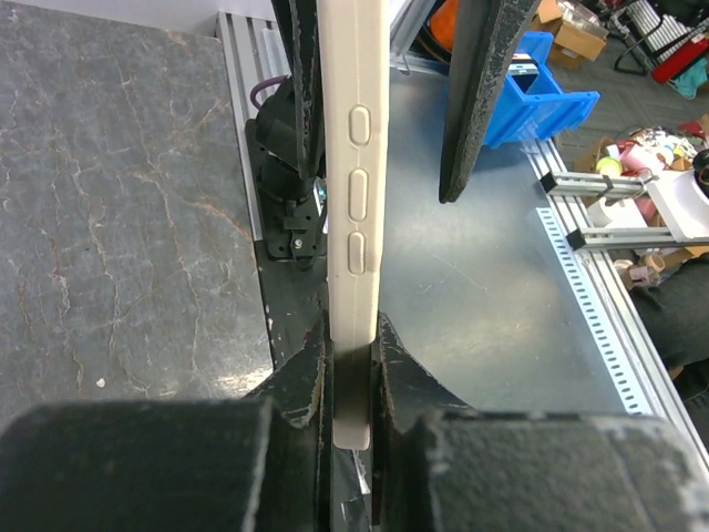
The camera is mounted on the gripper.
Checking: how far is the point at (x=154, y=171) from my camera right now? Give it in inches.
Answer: Around 18.9 inches
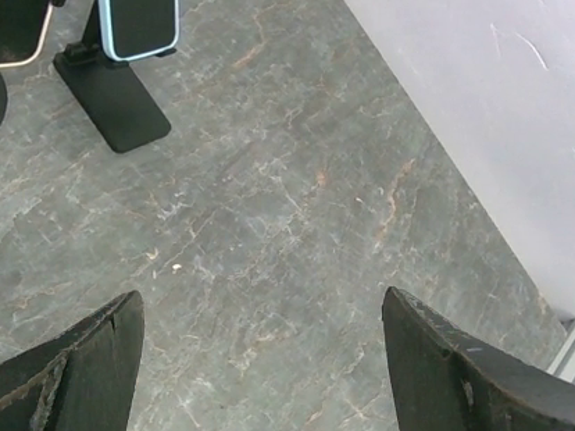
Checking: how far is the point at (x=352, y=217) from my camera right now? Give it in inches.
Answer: Around 25.6 inches
